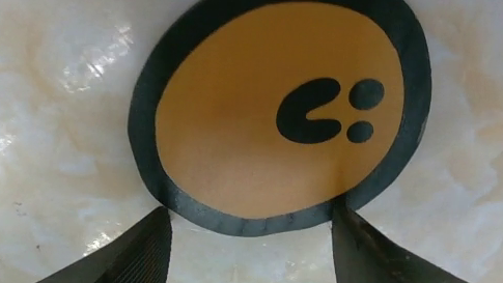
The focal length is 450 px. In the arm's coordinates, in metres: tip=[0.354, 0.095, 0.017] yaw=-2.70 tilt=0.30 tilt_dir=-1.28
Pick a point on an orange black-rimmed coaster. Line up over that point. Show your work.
Orange black-rimmed coaster: at (281, 100)
Spot straight below the gripper: (250, 213)
Gap right in the picture: about 0.008 m
Gap up in the picture: about 0.043 m
Picture right, in the arm's axes = (cos(yaw), sin(yaw)) = (cos(-2.70), sin(-2.70)) = (-0.904, -0.427)
Picture up, in the arm's axes = (-sin(yaw), cos(yaw)) = (0.427, -0.904)
Move = gap right * picture right + gap up * picture up = 0.008 * (-0.904, -0.427) + 0.043 * (0.427, -0.904) = (0.011, -0.042) m
New position = tip + move = (0.354, 0.095) + (0.011, -0.042) = (0.365, 0.053) m
Length of the move = sqrt(0.011^2 + (-0.042)^2) = 0.043 m
Lined up already (within 0.02 m)? 0.043 >= 0.02, so no
